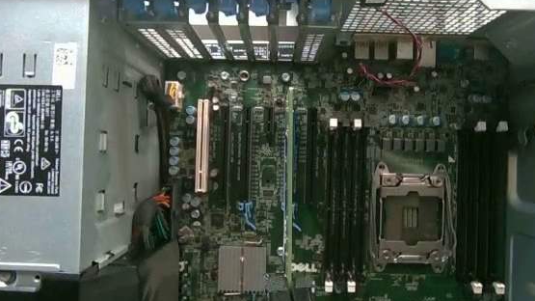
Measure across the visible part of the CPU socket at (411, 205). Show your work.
Real span ≈ 8.4 cm
Edge pixels: (411, 263), (412, 173)
Apparent span = √((412 - 411)² + (263 - 173)²) = 90 px
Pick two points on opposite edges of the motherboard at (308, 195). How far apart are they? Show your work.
Real span ≈ 29.8 cm
Edge pixels: (172, 193), (491, 198)
Apparent span = √((491 - 172)² + (198 - 193)²) = 319 px
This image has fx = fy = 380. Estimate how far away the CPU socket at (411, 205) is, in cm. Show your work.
Distance from the camera = focal length × real span / apparent span = 380 × 8.4 / 90 = 35.5 cm
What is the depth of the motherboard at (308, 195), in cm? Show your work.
Distance from the camera = focal length × real span / apparent span = 380 × 29.8 / 319 = 35.5 cm
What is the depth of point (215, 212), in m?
0.361
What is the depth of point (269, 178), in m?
0.362
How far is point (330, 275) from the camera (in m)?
0.352
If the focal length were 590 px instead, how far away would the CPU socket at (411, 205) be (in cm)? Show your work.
Distance from the camera = focal length × real span / apparent span = 590 × 8.4 / 90 = 55.1 cm
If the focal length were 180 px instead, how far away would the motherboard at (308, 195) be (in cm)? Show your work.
Distance from the camera = focal length × real span / apparent span = 180 × 29.8 / 319 = 16.8 cm
